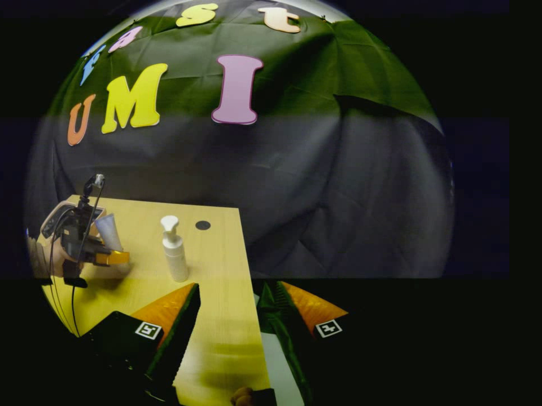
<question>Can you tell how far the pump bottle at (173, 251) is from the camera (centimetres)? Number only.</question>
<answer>34.1</answer>
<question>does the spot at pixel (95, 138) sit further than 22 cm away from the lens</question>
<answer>Yes.</answer>
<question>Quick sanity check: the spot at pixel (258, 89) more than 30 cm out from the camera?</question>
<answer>Yes.</answer>
